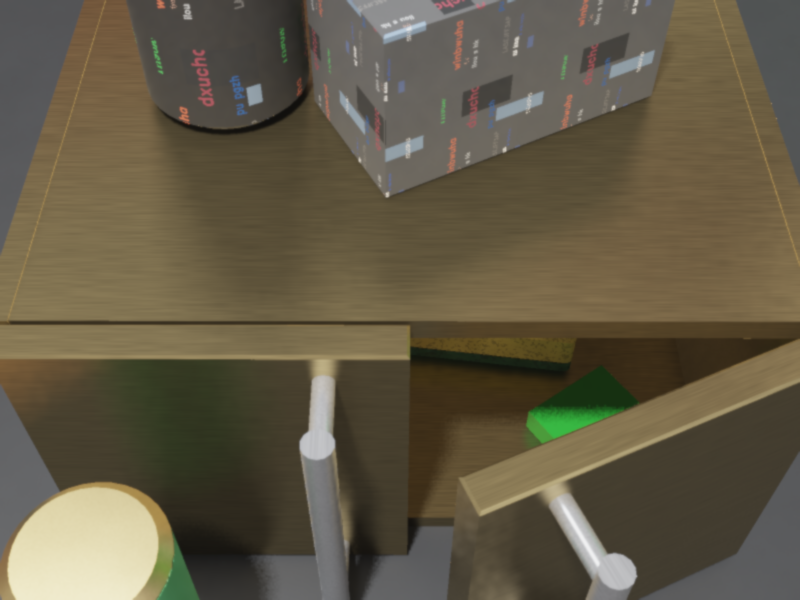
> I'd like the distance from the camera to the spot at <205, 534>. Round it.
43cm.
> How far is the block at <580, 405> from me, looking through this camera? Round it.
47cm.
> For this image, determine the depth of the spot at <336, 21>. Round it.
35cm.
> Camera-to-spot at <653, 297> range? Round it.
35cm.
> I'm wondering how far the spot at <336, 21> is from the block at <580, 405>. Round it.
22cm.
